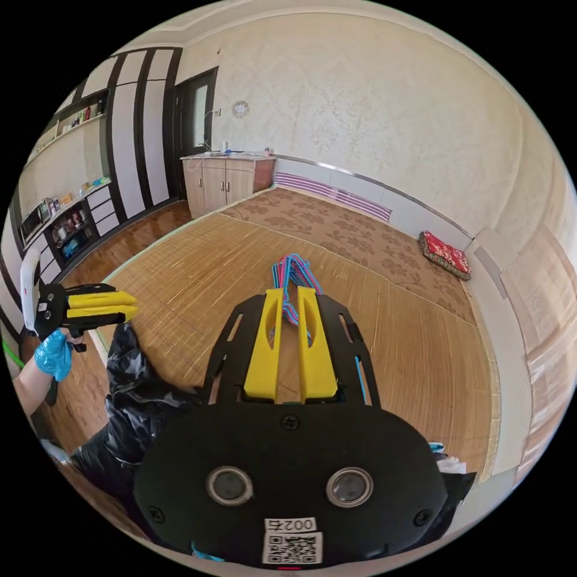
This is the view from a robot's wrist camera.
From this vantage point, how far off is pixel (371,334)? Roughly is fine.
3 ft
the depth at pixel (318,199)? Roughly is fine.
8 ft
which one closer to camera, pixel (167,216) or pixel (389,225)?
Pixel (389,225)
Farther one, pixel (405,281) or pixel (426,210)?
Pixel (426,210)
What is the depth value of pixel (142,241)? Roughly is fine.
8 ft
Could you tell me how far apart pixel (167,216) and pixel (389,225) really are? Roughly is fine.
16 ft
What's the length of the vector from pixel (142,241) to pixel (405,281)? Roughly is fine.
14 ft
